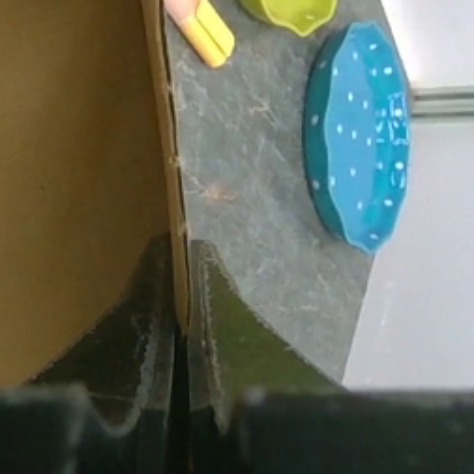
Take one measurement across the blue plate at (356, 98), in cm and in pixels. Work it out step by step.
True size ≈ 18.6 cm
Opposite edges: (356, 23), (356, 246)
Size in the image = 246 - 23 = 223 px
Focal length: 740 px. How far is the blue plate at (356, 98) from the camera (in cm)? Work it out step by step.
Distance from the camera = focal length · true size / size in the image = 740 · 18.6 / 223 = 61.7 cm
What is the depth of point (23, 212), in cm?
16.1
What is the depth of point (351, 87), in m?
0.624
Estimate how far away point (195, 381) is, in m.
0.077
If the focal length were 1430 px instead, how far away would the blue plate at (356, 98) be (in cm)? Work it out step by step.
Distance from the camera = focal length · true size / size in the image = 1430 · 18.6 / 223 = 119.3 cm
